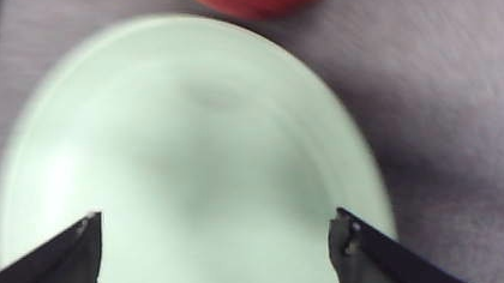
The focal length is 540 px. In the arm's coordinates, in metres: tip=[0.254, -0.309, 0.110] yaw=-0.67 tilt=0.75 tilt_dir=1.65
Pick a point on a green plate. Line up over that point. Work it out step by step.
Green plate: pixel (215, 154)
Going straight down, the gripper lands at: (353, 218)
Offset right in the picture ≈ -0.062 m
Offset up in the picture ≈ 0.029 m
Picture right, in the arm's axes = (cos(yaw), sin(yaw)) = (cos(-0.67), sin(-0.67)) = (0.784, -0.621)
Picture up, in the arm's axes = (-sin(yaw), cos(yaw)) = (0.621, 0.784)
Move = offset right * picture right + offset up * picture up = -0.062 * (0.784, -0.621) + 0.029 * (0.621, 0.784) = (-0.031, 0.061) m
Target = tip + move = (0.254, -0.309) + (-0.031, 0.061) = (0.223, -0.248) m
Length of the move = sqrt((-0.031)^2 + 0.061^2) = 0.068 m
Lined up before moving (within 0.02 m)? 0.068 >= 0.02, so no
